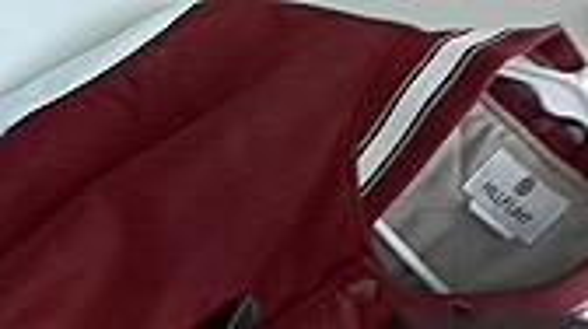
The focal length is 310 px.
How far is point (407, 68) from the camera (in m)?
0.192
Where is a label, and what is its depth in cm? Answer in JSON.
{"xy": [516, 204], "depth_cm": 19.8}
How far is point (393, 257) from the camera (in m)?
0.209
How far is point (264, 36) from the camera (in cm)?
23.2
